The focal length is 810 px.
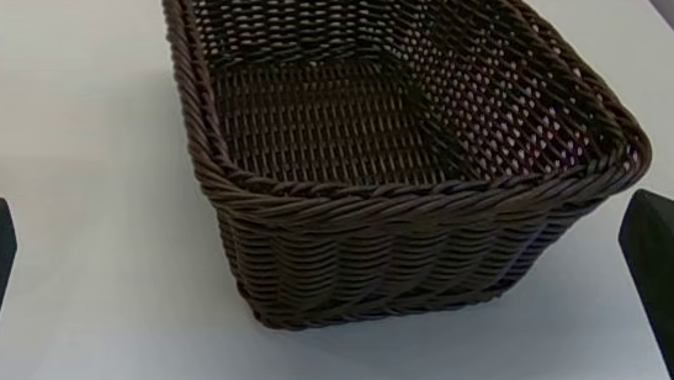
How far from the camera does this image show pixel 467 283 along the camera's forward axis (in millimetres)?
410

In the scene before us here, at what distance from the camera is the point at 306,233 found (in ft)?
1.126

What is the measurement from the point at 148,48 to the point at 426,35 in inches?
9.01

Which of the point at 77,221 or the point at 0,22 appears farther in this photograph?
the point at 0,22

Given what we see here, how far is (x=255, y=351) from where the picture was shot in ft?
1.310

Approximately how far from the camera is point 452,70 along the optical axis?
540mm

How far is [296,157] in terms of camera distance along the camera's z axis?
0.510m

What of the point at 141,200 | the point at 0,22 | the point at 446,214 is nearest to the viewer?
the point at 446,214

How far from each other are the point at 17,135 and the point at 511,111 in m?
0.319

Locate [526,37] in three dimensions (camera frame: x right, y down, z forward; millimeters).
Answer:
(104, -85, 482)

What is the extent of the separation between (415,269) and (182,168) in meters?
0.196

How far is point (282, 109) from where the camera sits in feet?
1.814

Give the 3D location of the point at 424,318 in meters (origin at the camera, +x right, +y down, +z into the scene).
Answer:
(0.045, 0.068, 0.434)

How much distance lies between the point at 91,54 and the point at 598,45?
16.78 inches

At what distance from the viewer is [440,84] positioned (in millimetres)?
549

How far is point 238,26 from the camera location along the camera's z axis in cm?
57.8

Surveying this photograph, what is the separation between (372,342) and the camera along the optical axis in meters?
0.415

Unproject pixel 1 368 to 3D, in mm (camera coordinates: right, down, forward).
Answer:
(-163, 86, 363)

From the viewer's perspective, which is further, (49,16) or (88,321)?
(49,16)

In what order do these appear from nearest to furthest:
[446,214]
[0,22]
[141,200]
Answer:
[446,214] < [141,200] < [0,22]

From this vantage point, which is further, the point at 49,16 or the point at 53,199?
the point at 49,16

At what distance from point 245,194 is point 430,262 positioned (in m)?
0.101

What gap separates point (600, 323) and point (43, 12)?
520 millimetres
